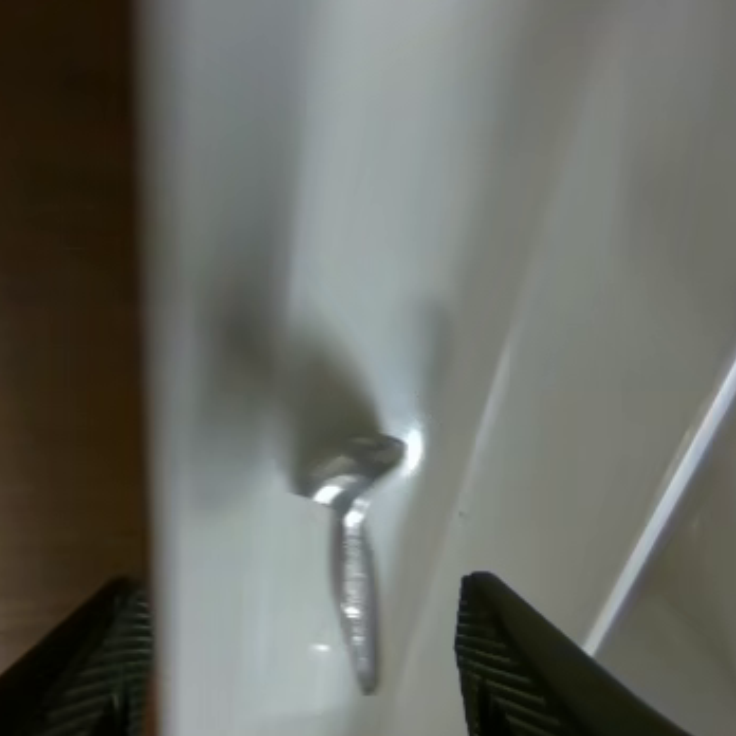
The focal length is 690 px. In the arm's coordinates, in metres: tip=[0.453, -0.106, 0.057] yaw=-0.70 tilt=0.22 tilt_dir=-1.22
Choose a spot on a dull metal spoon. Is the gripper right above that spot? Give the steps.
Dull metal spoon: pixel (341, 479)
Where the gripper would land: (248, 367)
Error right in the image ≈ 0.022 m
Error up in the image ≈ -0.035 m
Image right, in the arm's axes = (cos(yaw), sin(yaw)) = (cos(-0.70), sin(-0.70)) = (0.765, -0.644)
Image up, in the arm's axes = (-sin(yaw), cos(yaw)) = (0.644, 0.765)
Move = error right * image right + error up * image up = 0.022 * (0.765, -0.644) + (-0.035) * (0.644, 0.765) = (-0.006, -0.041) m
New position = tip + move = (0.453, -0.106) + (-0.006, -0.041) = (0.447, -0.147) m
Length of the move = sqrt((-0.006)^2 + (-0.041)^2) = 0.041 m
Lined up (within 0.02 m)? 0.041 >= 0.02, so no
